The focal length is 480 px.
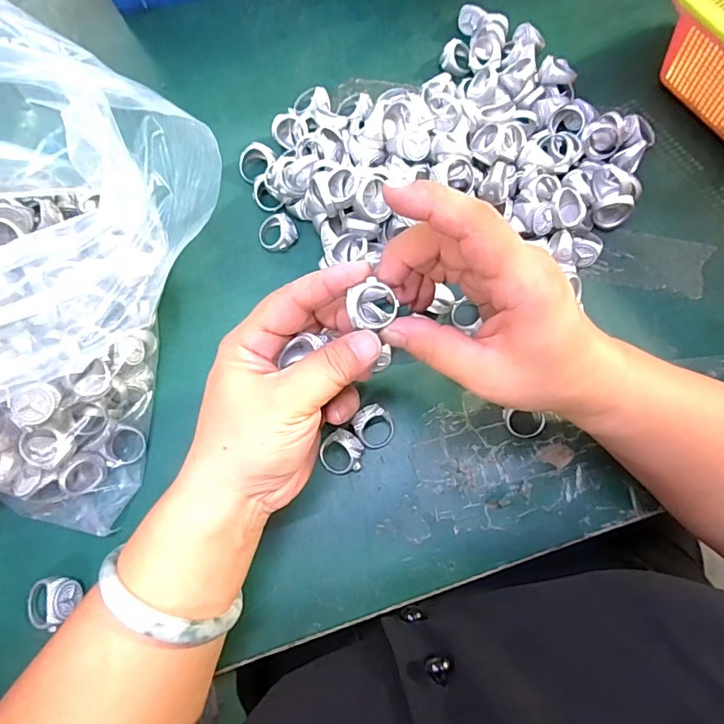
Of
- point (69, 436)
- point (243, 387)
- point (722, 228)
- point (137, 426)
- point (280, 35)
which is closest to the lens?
point (243, 387)

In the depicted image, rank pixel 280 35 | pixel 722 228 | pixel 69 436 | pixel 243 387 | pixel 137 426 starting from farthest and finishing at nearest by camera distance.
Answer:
pixel 280 35 > pixel 722 228 > pixel 137 426 > pixel 69 436 > pixel 243 387

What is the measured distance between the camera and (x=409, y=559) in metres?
0.274

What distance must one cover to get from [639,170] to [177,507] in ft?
1.235

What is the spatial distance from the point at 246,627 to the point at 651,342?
303mm

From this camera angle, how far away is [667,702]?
0.155 metres

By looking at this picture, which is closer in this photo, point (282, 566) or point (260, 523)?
point (260, 523)

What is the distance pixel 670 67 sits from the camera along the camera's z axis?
0.352 metres

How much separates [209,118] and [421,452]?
1.000ft

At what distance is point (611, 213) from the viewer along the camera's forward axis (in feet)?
1.100

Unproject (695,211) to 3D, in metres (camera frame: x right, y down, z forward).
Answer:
(0.238, -0.107, 0.341)

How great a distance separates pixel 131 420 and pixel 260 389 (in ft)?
0.423

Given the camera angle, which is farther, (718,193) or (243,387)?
(718,193)

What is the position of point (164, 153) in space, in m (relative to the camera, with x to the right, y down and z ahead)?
(-0.105, -0.111, 0.255)

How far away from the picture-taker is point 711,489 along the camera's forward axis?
23.4cm

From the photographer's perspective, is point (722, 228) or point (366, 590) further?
point (722, 228)

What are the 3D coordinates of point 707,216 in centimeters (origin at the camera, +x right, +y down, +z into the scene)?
(24.5, -10.3, 34.0)

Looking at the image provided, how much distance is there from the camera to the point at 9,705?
0.204 meters

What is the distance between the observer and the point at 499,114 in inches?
13.43

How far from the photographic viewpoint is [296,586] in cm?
27.1

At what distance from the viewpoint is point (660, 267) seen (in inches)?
12.90

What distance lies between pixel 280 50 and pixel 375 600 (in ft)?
1.372

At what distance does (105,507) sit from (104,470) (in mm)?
21
